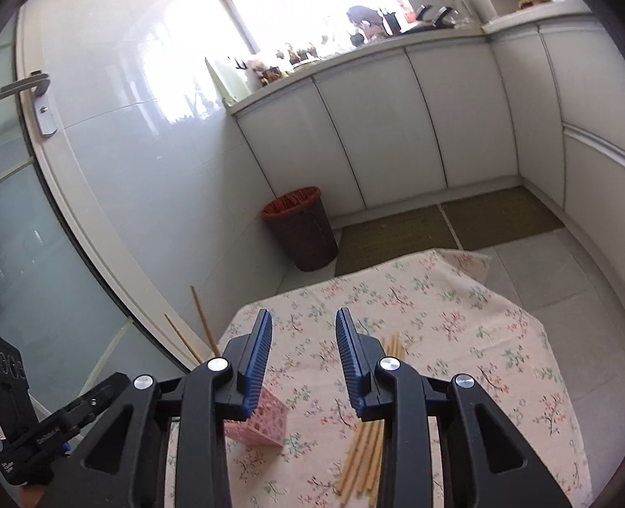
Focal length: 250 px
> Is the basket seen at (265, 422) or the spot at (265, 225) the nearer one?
the basket seen at (265, 422)
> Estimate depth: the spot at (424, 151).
about 935 mm
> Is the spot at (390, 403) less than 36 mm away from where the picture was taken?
no
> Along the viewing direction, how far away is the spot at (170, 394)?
about 63 mm
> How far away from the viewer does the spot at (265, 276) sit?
about 1004 mm
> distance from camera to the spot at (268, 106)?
about 950 mm
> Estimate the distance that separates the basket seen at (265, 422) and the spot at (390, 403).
about 276 mm
